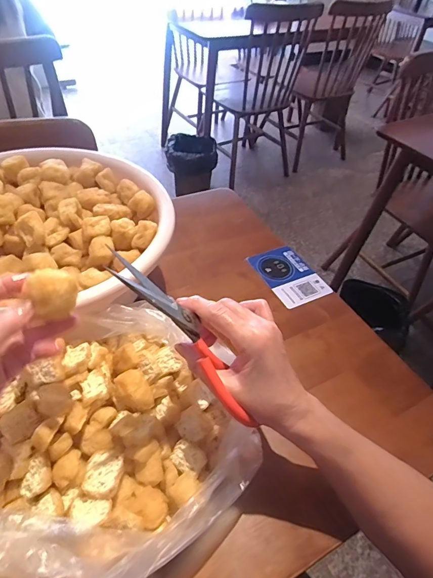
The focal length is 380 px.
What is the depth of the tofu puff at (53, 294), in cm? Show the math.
Opposite edges: (21, 292), (78, 292)
True size ≈ 4.4 cm
Apparent size = 78 − 21 = 57 px
Depth = focal length × true size ÷ apparent size = 380 × 4.4 ÷ 57 = 29.3 cm
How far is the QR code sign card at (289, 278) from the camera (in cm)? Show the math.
Opposite edges: (246, 258), (332, 292)
True size ≈ 14.9 cm
Apparent size = √((332 − 246)² + (292 − 258)²) = 92 px
Depth = focal length × true size ÷ apparent size = 380 × 14.9 ÷ 92 = 61.5 cm
